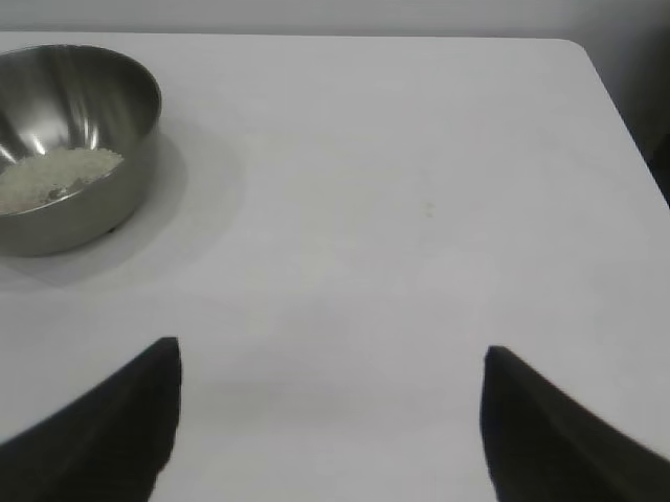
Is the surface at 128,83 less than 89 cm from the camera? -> yes
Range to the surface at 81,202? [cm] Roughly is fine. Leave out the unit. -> 38
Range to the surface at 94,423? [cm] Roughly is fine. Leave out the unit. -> 8
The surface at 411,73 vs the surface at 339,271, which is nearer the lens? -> surface at 339,271
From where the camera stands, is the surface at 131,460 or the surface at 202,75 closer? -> surface at 131,460
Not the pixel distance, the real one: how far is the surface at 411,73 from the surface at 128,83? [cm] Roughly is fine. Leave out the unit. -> 30
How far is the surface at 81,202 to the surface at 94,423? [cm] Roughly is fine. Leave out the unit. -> 33
